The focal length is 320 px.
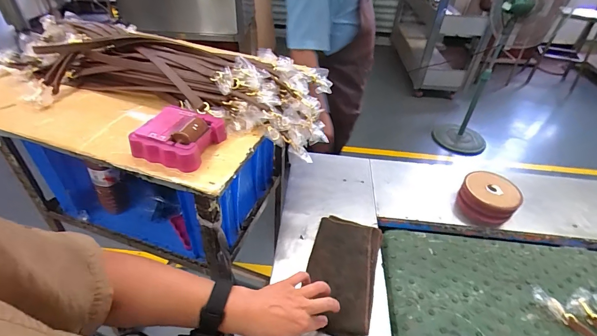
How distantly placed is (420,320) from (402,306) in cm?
3.6

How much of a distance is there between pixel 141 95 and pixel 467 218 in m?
0.75

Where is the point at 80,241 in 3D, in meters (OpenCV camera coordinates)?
(-0.229, 0.077, 0.336)

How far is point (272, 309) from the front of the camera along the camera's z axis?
17.35 inches

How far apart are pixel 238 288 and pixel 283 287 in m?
0.07

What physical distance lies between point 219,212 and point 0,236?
0.34 m

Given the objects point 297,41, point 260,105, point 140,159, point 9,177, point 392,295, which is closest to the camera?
point 140,159

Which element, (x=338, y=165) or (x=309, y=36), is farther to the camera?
(x=309, y=36)

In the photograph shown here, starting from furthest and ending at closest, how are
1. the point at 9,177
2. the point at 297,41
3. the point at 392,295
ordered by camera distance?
the point at 297,41 > the point at 9,177 > the point at 392,295

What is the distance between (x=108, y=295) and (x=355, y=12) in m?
1.09

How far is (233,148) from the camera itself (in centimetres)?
52.0

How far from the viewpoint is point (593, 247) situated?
694 millimetres

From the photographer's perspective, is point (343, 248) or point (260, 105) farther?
point (343, 248)

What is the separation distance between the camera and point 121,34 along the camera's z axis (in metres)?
0.67

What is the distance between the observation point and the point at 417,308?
1.886 ft

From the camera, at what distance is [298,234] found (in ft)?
2.19

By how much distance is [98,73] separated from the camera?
626 mm

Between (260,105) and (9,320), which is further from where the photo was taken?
(260,105)

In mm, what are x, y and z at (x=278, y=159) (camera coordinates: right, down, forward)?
(-58, -25, 925)

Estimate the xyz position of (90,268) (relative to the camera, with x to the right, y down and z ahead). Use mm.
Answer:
(-215, 104, 331)

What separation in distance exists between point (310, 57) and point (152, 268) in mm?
869

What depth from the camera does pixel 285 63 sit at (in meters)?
0.71

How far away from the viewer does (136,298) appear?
1.241 ft
